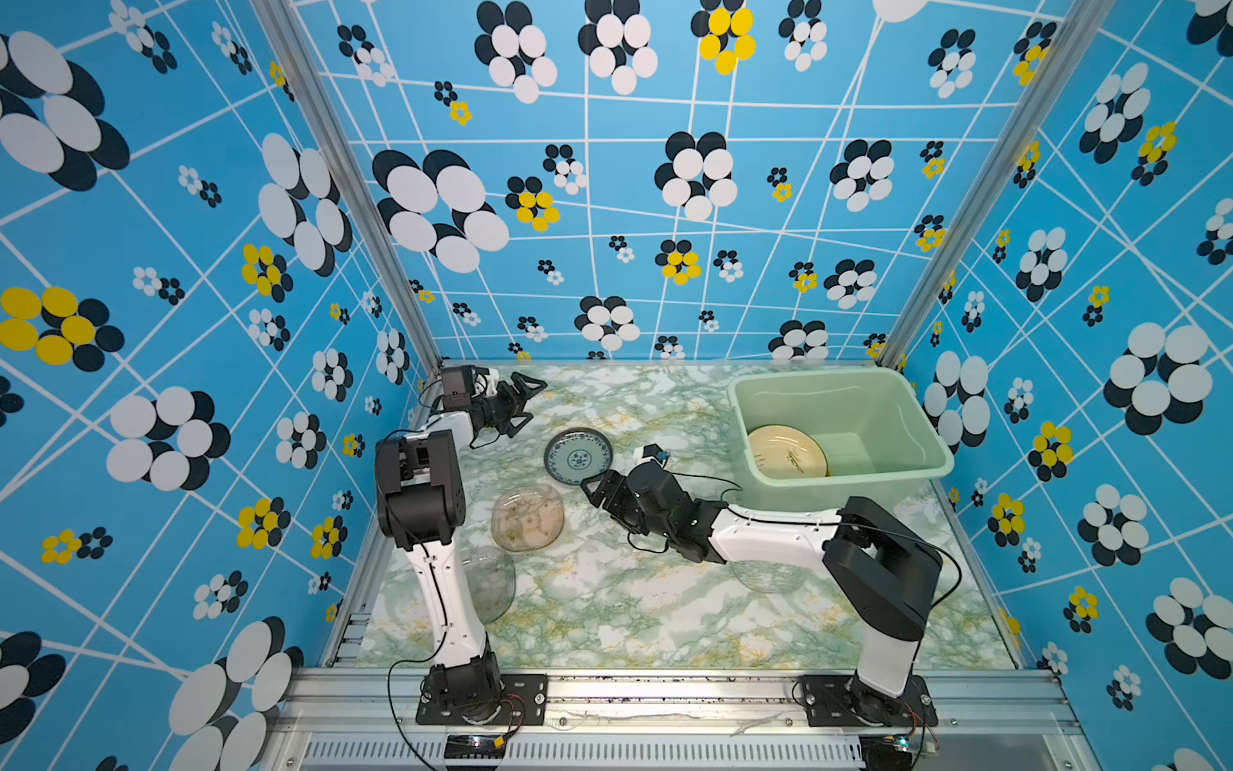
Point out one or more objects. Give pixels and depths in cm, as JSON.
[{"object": "beige bamboo print plate", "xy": [779, 450], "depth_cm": 101.3}]
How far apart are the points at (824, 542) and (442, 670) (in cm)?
52.9
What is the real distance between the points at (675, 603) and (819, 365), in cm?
72.9
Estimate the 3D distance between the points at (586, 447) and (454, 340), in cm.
47.0
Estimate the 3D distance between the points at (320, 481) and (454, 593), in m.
0.393
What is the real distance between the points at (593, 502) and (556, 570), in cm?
20.9
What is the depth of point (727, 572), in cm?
88.6
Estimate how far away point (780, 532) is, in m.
0.558
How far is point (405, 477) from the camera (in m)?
0.628
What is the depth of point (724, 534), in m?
0.620
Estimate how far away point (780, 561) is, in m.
0.571
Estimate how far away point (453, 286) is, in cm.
109.3
